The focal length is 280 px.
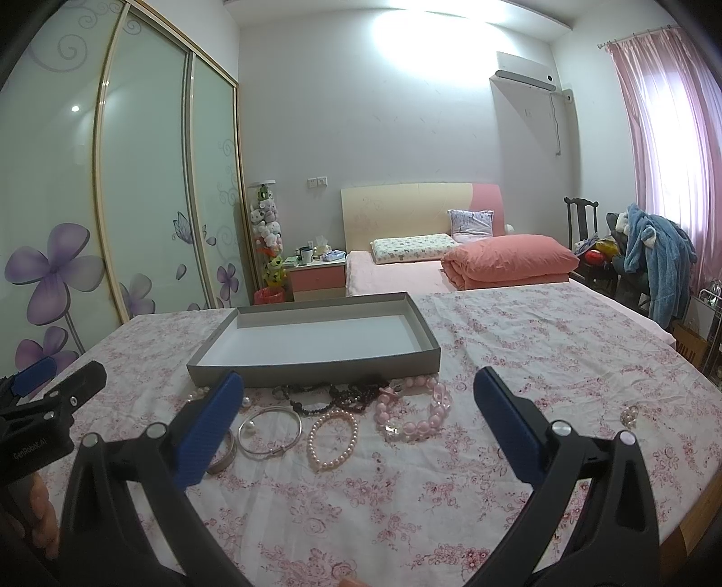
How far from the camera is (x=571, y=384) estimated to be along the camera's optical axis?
0.820 feet

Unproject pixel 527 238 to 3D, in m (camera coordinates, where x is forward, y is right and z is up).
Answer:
(1.356, 0.957, 0.323)

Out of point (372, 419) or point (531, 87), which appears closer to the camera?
point (372, 419)

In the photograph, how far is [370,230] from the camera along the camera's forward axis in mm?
2352

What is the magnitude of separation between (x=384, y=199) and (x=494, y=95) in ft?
5.486

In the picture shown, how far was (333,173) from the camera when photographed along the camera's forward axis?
226.0cm

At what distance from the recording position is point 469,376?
1.011ft

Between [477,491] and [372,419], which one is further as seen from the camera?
[372,419]

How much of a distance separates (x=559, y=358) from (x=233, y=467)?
0.412 meters

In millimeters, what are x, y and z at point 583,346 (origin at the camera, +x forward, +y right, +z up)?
(313, 338, -78)

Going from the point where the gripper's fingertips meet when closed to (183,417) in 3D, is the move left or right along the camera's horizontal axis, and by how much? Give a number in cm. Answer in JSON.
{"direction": "left", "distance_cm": 5.7}

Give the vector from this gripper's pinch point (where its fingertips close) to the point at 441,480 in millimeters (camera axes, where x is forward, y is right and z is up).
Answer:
(53, 66, -115)

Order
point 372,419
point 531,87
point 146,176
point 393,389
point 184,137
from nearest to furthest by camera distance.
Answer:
point 372,419, point 393,389, point 146,176, point 184,137, point 531,87

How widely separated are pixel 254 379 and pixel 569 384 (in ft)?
1.277

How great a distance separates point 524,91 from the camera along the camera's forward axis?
1.959m

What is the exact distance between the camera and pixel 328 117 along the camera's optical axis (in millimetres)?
2090

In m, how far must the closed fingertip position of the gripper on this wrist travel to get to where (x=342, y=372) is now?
0.193

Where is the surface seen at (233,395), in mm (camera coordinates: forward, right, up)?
(97, -50, -40)

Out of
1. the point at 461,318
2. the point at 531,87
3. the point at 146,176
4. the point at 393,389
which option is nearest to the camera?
the point at 393,389

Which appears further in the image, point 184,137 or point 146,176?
point 184,137

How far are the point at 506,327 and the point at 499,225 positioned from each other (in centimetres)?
231.7

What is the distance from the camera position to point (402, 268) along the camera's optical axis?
1871mm

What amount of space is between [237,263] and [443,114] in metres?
2.283

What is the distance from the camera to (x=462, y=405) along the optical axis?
0.866 feet

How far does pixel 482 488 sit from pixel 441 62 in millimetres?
3048

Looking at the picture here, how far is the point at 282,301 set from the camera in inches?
86.06

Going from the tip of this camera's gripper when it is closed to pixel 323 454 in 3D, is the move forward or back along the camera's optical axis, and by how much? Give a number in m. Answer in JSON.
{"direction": "forward", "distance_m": 0.092}
